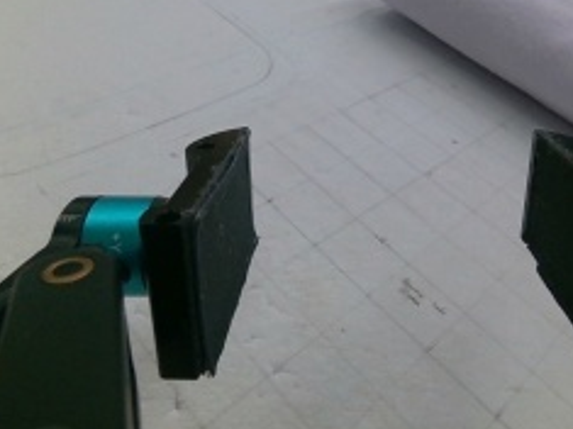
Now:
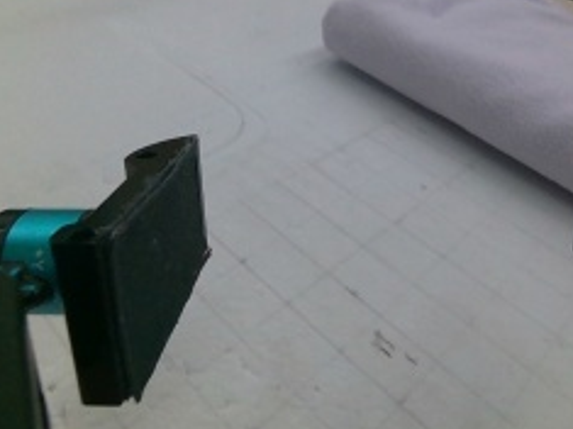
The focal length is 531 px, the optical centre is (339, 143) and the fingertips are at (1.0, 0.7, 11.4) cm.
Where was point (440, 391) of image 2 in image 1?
[468, 342]
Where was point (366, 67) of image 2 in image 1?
[412, 12]
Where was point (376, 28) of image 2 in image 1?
out of view
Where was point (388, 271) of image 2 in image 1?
[418, 222]
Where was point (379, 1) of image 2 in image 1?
out of view
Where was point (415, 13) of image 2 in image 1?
out of view
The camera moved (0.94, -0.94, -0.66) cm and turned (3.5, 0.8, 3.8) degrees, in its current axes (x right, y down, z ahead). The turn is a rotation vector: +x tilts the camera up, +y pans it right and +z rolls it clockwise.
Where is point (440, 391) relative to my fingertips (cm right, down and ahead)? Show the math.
Same point in image 1: (468, 342)
Lens distortion: small
With the camera's turn undone = (468, 342) rotated by (-3.5, -0.8, -3.8) degrees = (478, 370)
Disparity in x = 478 - 440 = 38 px
Pixels from centre = 478 - 339 = 139 px
Depth = (focal length * move right - pixels from centre * move ahead) / disparity = (531 * 0.94 - 139 * (-0.66)) / 38 = (499.14 - (-91.74)) / 38 = 590.88 / 38 = 15.5 cm
Right of the camera = (x - centre x) * depth / focal length = (440 - 339) * 15.5 / 531 = 2.9 cm
Down from the camera = (y - centre y) * depth / focal length = (391 - 143) * 15.5 / 531 = 7.2 cm
Offset = (right, down, depth) - fingertips = (2.9, 7.2, 15.5) - (1.0, 0.7, 11.4) = (1.9, 6.5, 4.1) cm
Would closing now pinch that exact spot? no
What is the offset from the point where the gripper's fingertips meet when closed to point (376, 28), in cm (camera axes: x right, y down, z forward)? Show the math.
Same point in image 1: out of view, so can't triangulate
Estimated depth ≈ 28.6 cm
Right of the camera = (x - centre x) * depth / focal length = (376 - 339) * 28.6 / 531 = 2.0 cm
Down from the camera = (y - centre y) * depth / focal length = (28 - 143) * 28.6 / 531 = -6.2 cm
Offset = (right, down, depth) - fingertips = (2.0, -6.2, 28.6) - (1.0, 0.7, 11.4) = (1.0, -6.9, 17.2) cm
Would closing now pinch that exact spot? no
